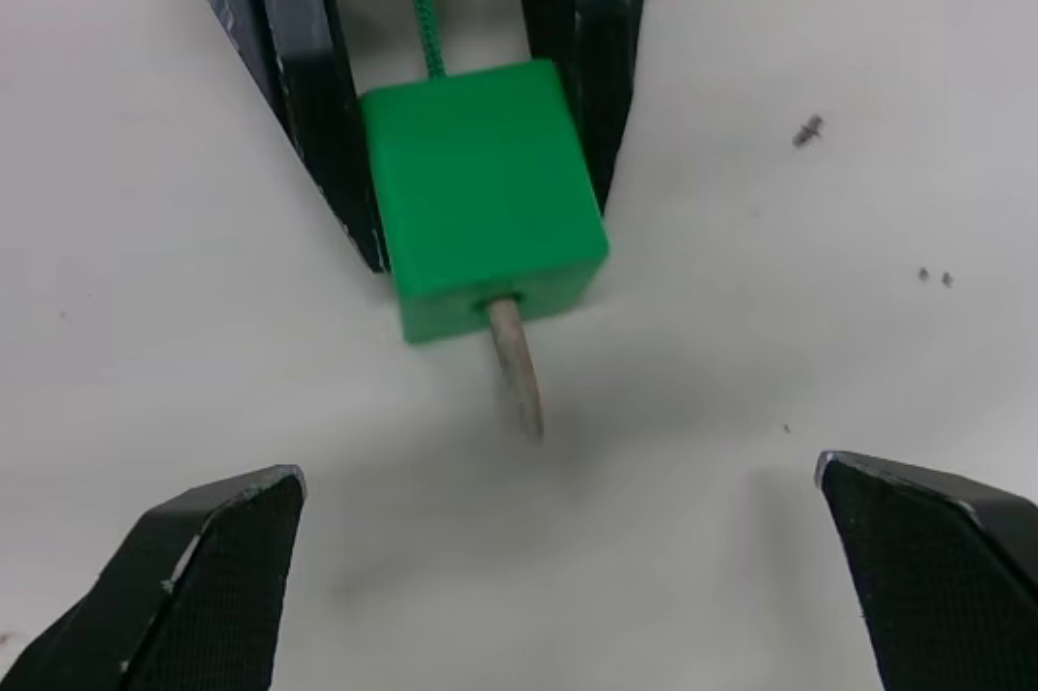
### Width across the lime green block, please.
I'd estimate 28 mm.

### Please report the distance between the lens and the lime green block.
Its depth is about 102 mm.

